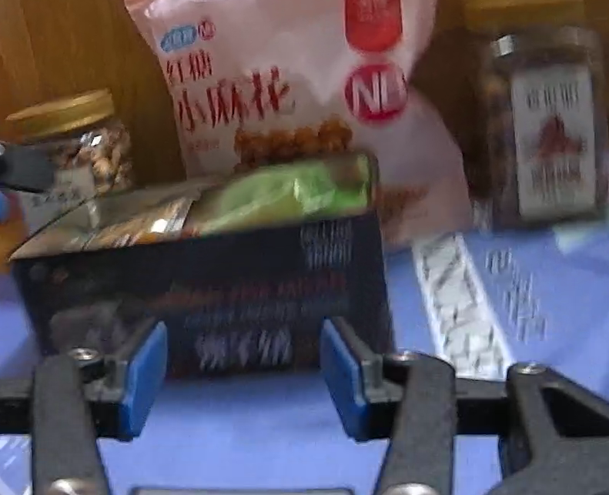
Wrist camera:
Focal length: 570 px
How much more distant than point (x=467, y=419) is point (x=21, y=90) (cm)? ~36.5 cm
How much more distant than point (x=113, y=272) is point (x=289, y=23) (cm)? ~9.5 cm
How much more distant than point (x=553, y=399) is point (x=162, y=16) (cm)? ~30.7 cm
